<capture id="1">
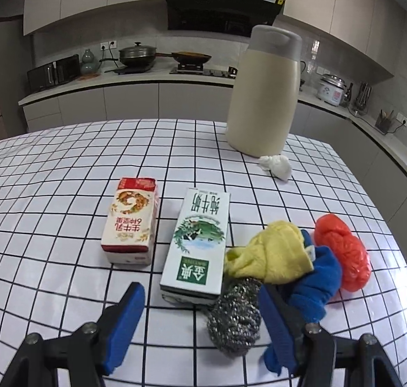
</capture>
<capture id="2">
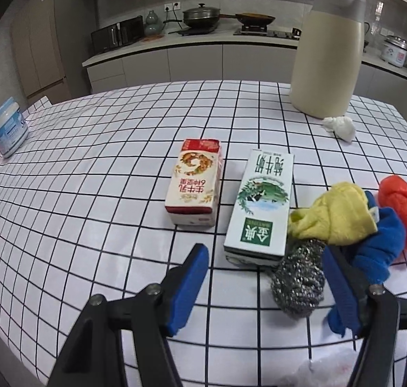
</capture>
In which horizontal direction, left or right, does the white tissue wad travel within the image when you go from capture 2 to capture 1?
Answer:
Left
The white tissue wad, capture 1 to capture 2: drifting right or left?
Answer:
Right
